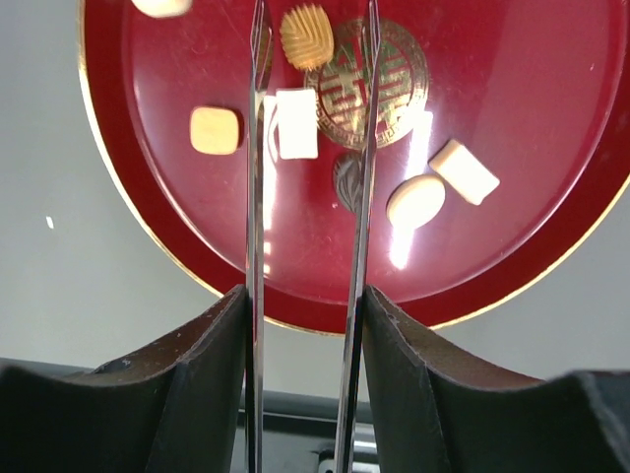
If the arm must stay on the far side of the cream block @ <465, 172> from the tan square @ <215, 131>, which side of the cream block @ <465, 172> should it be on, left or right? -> right
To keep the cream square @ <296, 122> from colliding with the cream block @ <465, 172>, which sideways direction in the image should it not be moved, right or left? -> right
